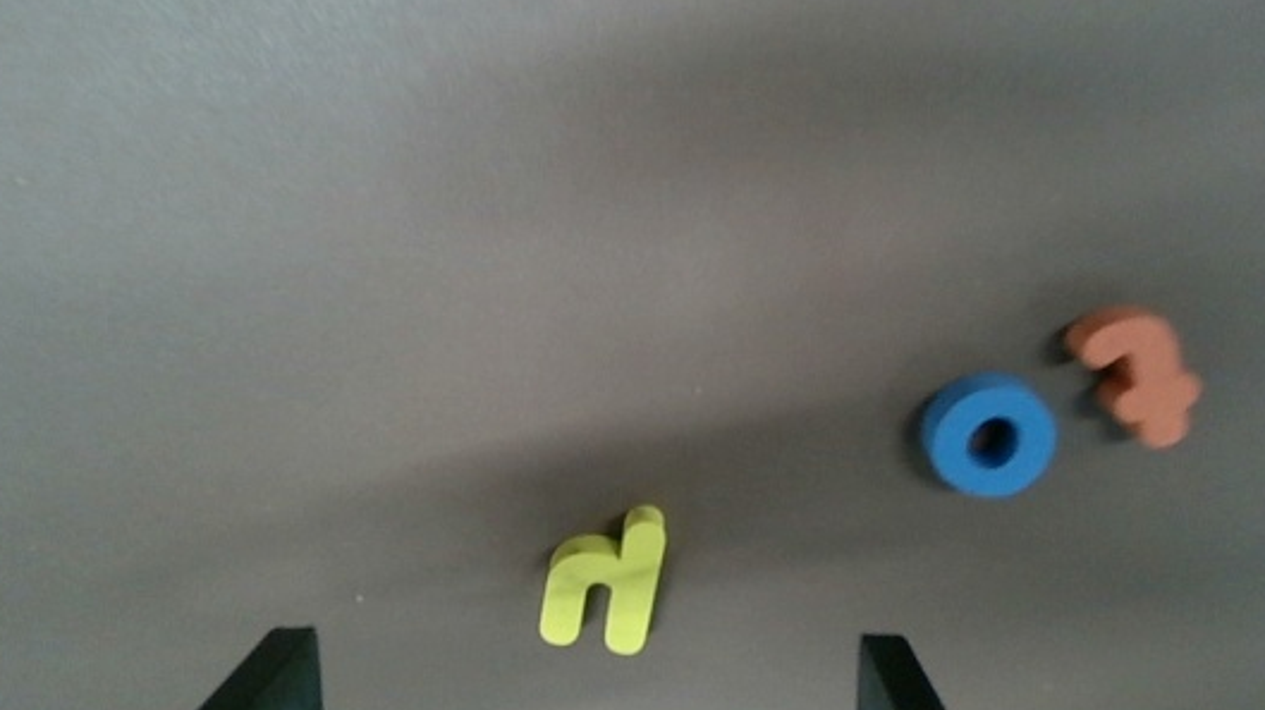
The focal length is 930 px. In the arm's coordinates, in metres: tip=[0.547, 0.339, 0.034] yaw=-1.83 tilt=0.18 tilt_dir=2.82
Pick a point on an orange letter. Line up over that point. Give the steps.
Orange letter: pixel (1149, 393)
Where the gripper would land: (607, 559)
Gap right in the image ~ 0.109 m
Gap up in the image ~ 0.036 m
Image right, in the arm's axes = (cos(yaw), sin(yaw)) = (cos(-1.83), sin(-1.83)) = (-0.256, -0.967)
Image up, in the arm's axes = (-sin(yaw), cos(yaw)) = (0.967, -0.256)
Move = gap right * image right + gap up * image up = 0.109 * (-0.256, -0.967) + 0.036 * (0.967, -0.256) = (0.007, -0.115) m
Target = tip + move = (0.547, 0.339) + (0.007, -0.115) = (0.554, 0.224) m
Length of the move = sqrt(0.007**2 + (-0.115)**2) = 0.115 m
Lined up before moving (within 0.02 m)? 0.115 >= 0.02, so no
